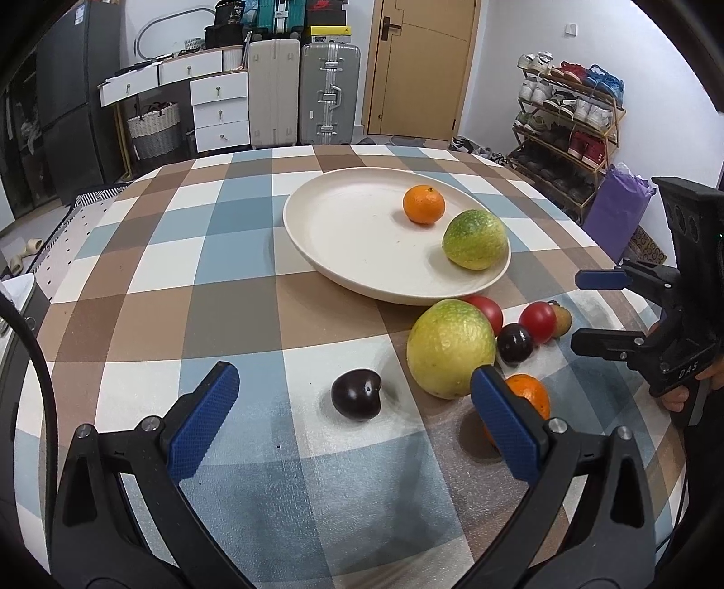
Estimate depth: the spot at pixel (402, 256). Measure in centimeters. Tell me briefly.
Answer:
Roughly 22.5 centimeters from the viewpoint.
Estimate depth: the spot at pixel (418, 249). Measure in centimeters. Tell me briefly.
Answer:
Roughly 23.4 centimeters from the viewpoint.
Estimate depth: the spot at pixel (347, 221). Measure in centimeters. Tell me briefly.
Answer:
Roughly 25.4 centimeters from the viewpoint.
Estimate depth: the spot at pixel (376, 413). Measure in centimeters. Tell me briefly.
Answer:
Roughly 12.3 centimeters from the viewpoint.
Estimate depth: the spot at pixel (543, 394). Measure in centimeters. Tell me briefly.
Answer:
Roughly 10.9 centimeters from the viewpoint.
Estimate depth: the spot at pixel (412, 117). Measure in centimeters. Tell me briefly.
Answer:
Roughly 206.0 centimeters from the viewpoint.
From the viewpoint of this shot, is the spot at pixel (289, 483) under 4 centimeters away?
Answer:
no
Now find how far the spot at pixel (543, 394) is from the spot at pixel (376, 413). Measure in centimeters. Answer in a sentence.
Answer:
My estimate is 8.7 centimeters.
